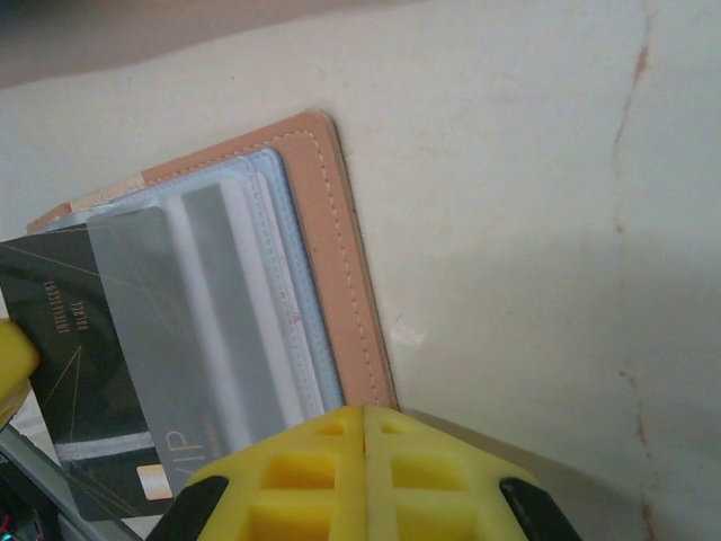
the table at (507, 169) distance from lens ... 2.9 in
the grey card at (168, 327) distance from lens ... 4.5 in
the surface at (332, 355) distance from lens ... 3.8 in
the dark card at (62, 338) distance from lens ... 4.7 in
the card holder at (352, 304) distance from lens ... 3.7 in
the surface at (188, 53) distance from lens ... 4.4 in
